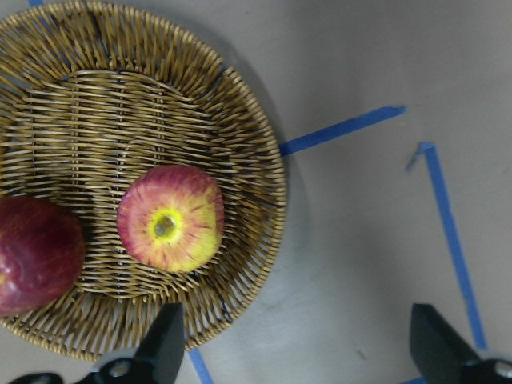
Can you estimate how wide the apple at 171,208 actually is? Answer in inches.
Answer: 2.7
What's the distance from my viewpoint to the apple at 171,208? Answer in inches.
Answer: 9.0
